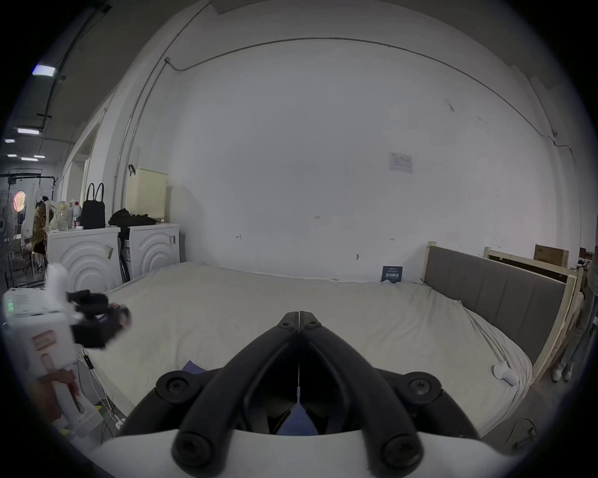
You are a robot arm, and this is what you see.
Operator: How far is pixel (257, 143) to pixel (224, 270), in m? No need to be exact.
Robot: 1.11 metres
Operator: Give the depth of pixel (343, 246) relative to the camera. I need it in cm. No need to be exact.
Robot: 135 centimetres
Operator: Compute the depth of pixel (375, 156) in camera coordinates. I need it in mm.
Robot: 1248 millimetres
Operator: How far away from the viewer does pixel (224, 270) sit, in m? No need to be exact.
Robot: 1.28 metres
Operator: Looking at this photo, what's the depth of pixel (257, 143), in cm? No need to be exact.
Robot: 138 centimetres
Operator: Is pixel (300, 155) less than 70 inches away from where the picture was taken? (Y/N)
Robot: Y
